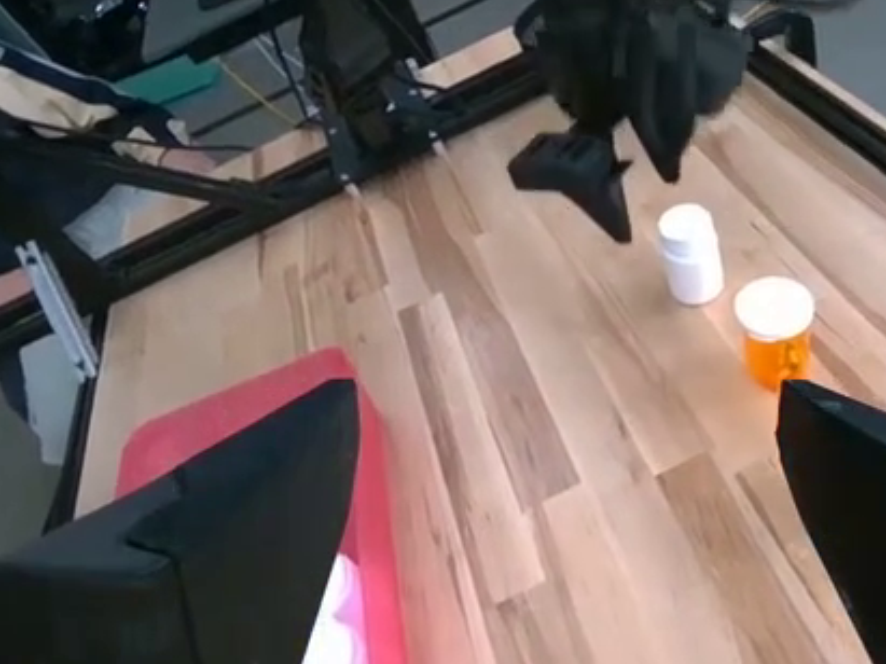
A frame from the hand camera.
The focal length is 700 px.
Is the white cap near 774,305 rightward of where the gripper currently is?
Yes
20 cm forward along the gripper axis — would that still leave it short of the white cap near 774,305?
Yes
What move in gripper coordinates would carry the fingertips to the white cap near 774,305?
14.9 cm right, 10.5 cm down, 29.8 cm forward
